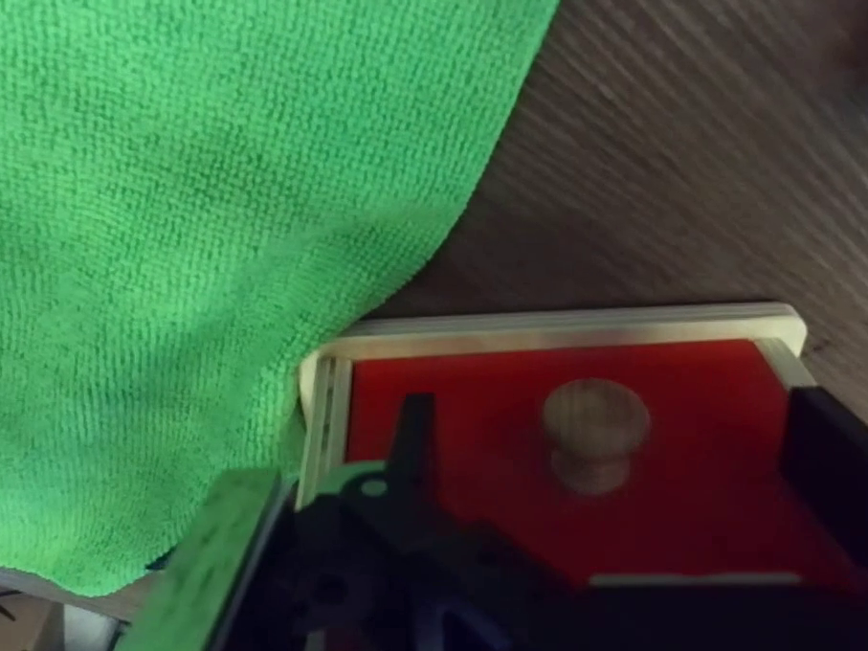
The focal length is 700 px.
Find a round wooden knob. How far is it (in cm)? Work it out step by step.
Location: (594, 418)
Edge pixels: (586, 378), (611, 491)
Size in the image = sqrt((611 - 586)^2 + (491 - 378)^2) = 116 px
True size: about 2.7 cm
Depth = focal length * true size / size in the image = 700 * 2.7 / 116 = 16.3 cm
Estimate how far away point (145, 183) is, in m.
0.17
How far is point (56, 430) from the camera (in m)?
0.21
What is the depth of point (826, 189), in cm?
18.9
